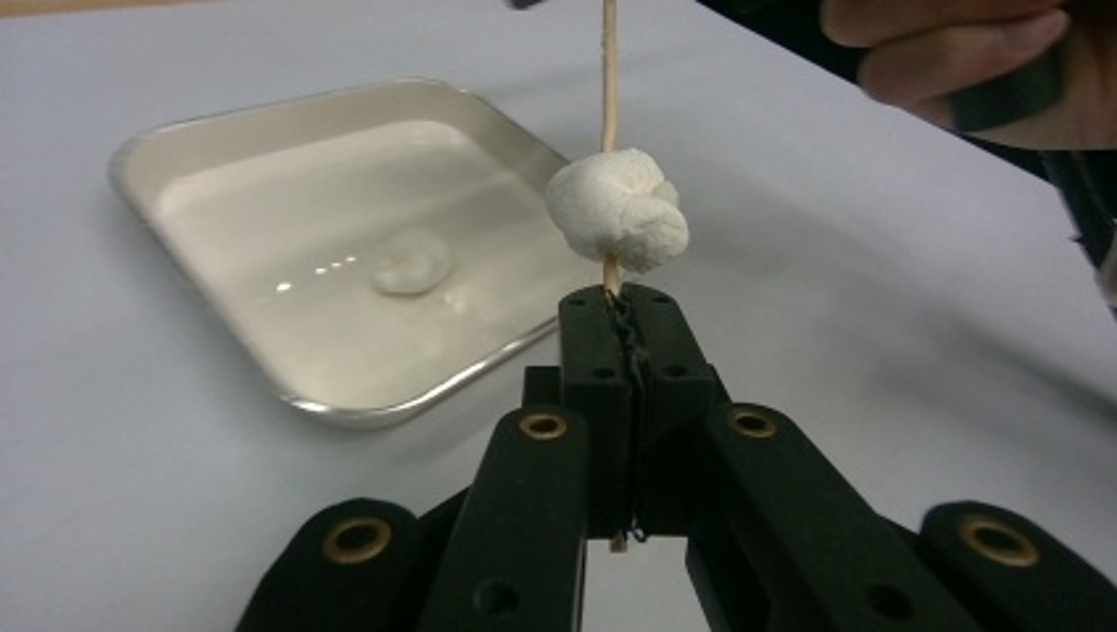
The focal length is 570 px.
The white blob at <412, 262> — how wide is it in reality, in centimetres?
Approx. 2.8 cm
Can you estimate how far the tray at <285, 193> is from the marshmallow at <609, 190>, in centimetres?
Approx. 16.1 cm
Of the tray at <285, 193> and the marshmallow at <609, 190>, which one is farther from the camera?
The tray
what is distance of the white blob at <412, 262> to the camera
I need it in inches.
Approx. 8.2 in
